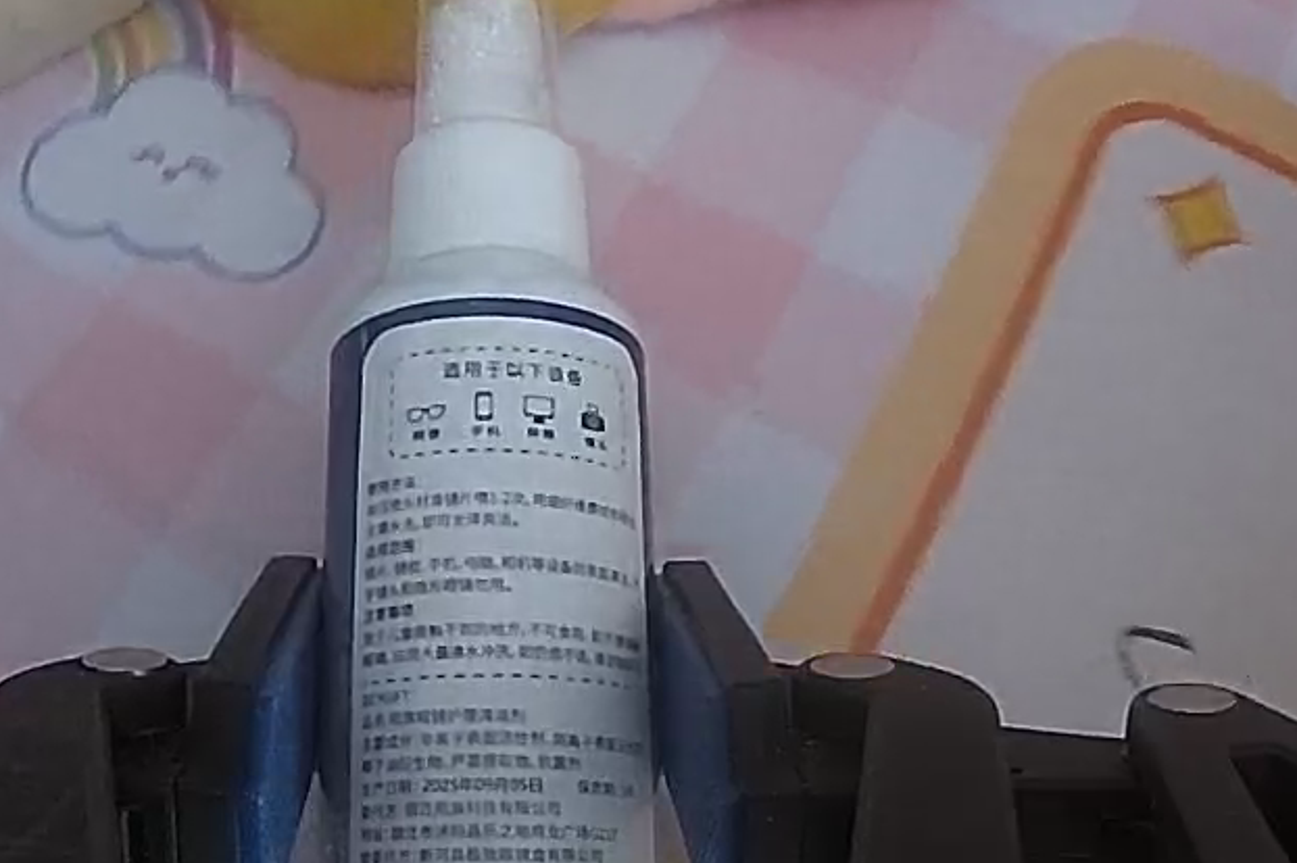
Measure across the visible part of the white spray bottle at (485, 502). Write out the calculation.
Actual size ≈ 2.8 cm
Opposite edges: (328, 502), (649, 502)
Size in the image = 649 − 328 = 321 px
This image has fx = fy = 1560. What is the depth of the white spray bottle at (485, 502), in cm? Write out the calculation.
Distance = focal length × actual size ÷ size in the image = 1560 × 2.8 ÷ 321 = 13.6 cm
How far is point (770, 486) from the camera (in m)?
0.19
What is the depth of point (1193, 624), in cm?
17.6
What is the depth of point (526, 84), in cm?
16.0
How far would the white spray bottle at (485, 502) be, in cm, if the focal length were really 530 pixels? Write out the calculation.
Distance = focal length × actual size ÷ size in the image = 530 × 2.8 ÷ 321 = 4.6 cm
